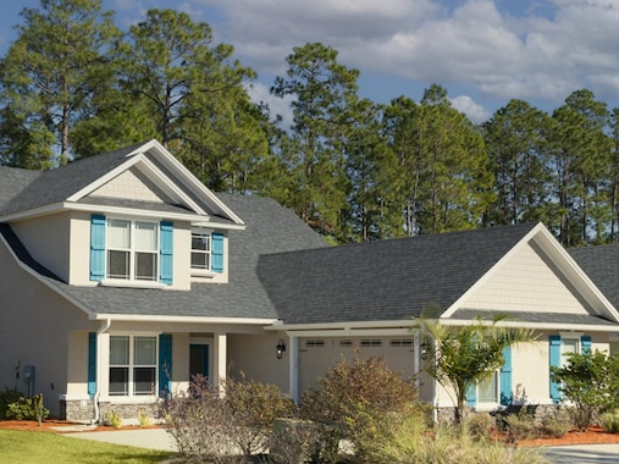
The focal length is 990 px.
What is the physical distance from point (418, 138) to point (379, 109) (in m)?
4.21

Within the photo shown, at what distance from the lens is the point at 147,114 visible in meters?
47.2

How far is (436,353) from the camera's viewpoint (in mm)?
23635

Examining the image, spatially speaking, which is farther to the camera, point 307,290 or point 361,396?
point 307,290

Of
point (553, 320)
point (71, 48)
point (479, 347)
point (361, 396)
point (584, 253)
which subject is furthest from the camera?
point (71, 48)

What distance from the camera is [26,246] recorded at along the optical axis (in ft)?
90.8

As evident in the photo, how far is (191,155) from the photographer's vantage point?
158 ft

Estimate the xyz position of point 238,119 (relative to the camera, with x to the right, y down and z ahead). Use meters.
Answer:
(-3.75, -5.99, 52.48)

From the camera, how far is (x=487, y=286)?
2608 centimetres

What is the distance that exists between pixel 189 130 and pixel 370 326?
24589mm

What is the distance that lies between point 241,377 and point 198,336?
2.03 metres

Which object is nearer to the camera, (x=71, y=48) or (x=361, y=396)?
(x=361, y=396)

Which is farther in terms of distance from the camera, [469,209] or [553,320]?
[469,209]

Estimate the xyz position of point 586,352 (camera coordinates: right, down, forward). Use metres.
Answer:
(7.72, 3.35, 27.82)

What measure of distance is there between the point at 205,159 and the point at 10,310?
21784mm

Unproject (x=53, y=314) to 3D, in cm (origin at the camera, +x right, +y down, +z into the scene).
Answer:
(-673, 216, 2585)

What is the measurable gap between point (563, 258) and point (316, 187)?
25483 mm

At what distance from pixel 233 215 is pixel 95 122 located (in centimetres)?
1694

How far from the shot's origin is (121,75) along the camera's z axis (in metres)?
47.3

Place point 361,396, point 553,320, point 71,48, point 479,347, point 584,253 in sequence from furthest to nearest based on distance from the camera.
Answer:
point 71,48, point 584,253, point 553,320, point 479,347, point 361,396

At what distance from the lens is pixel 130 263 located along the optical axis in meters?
27.0

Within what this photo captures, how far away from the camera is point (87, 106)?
4795cm

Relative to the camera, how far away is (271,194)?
47.4 m
